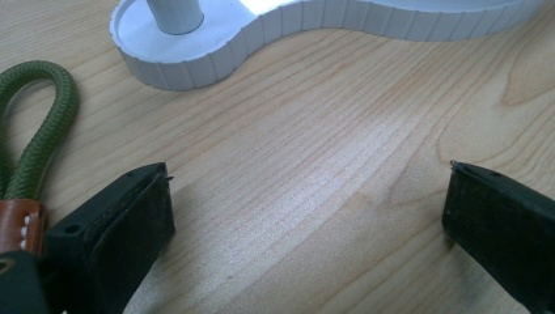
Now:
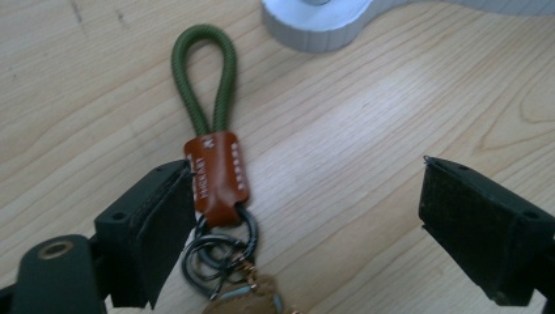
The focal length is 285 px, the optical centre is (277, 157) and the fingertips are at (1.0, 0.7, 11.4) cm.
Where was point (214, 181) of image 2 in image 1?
out of view
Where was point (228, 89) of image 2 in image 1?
[50, 139]
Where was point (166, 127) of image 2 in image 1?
out of view
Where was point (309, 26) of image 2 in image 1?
[163, 58]
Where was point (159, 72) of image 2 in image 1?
out of view
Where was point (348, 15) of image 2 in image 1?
[215, 44]
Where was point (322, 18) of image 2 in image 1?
[182, 49]
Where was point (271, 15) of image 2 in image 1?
[118, 46]
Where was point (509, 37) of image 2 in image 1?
[419, 64]
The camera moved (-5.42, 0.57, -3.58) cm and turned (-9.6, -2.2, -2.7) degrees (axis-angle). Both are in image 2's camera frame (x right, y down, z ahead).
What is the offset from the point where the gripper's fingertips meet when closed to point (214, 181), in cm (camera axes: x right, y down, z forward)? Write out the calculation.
Same point in image 1: out of view, so can't triangulate
Estimated depth ~ 11.9 cm
Right of the camera = (x - centre x) * depth / focal length = (214 - 277) * 11.9 / 285 = -2.6 cm
Down from the camera = (y - centre y) * depth / focal length = (181 - 157) * 11.9 / 285 = 1.0 cm
From the fingertips = (right, down, depth) - fingertips = (-2.6, 1.0, 11.9) - (1.0, 0.7, 11.4) = (-3.6, 0.3, 0.5) cm
Would closing now pinch that exact spot? maybe
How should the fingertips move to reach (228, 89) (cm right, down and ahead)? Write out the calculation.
Same point in image 1: (50, 139)
Lens distortion: small
Without the rotation = (50, 139) rotated by (9.6, 2.2, 2.7) degrees = (64, 81)
Disparity in x = 64 - 228 = -164 px
Pixels from centre = 64 - 277 = -213 px
Depth = (focal length * move right - pixels from centre * move ahead) / disparity = (285 * (-5.42) - (-213) * (-3.58)) / (-164) = (-1544.7 - 762.54) / (-164) = -2307.24 / (-164) = 14.1 cm
Right of the camera = (x - centre x) * depth / focal length = (228 - 277) * 14.1 / 285 = -2.4 cm
Down from the camera = (y - centre y) * depth / focal length = (89 - 157) * 14.1 / 285 = -3.4 cm
From the fingertips = (right, down, depth) - fingertips = (-2.4, -3.4, 14.1) - (1.0, 0.7, 11.4) = (-3.4, -4.1, 2.7) cm
Would closing now pinch that exact spot? no
